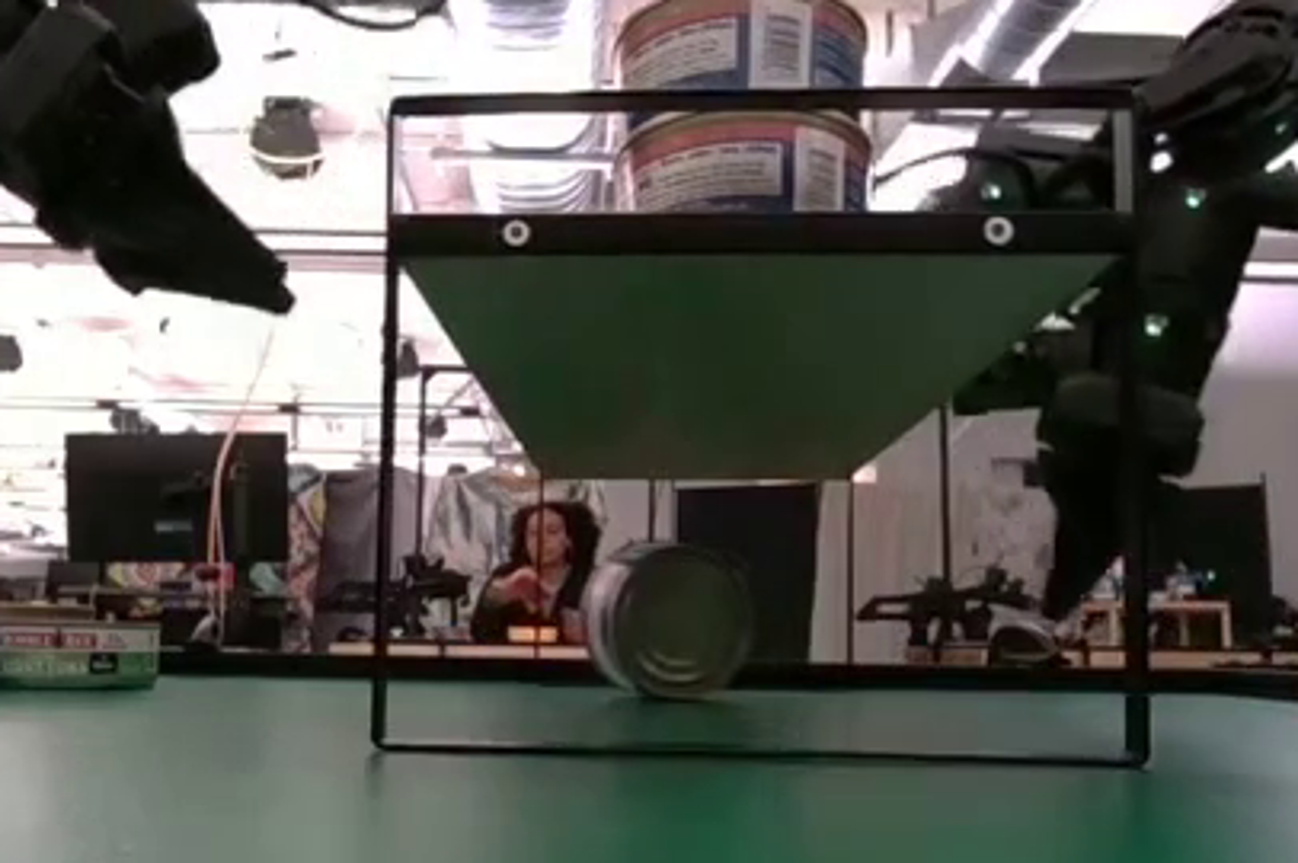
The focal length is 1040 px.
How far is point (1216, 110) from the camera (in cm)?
45.0
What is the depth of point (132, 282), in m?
0.472
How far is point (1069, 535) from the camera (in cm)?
46.5
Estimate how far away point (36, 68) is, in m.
0.343
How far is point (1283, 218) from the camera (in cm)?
46.4
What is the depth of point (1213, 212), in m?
0.456
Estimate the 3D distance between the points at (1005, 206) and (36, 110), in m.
0.412
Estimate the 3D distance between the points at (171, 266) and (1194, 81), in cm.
45.2
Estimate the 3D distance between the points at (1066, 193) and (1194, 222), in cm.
5.5
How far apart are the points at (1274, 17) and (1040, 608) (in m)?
0.271
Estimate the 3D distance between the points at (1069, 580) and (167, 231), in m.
0.409
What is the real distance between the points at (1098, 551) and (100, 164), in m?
0.436
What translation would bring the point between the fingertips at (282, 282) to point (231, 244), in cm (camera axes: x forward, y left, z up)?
-3.0, 1.2, 0.8
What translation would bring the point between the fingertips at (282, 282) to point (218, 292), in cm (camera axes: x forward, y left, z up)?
1.4, 3.2, -0.1
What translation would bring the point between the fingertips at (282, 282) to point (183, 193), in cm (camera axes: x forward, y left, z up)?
-3.6, 2.9, 2.7
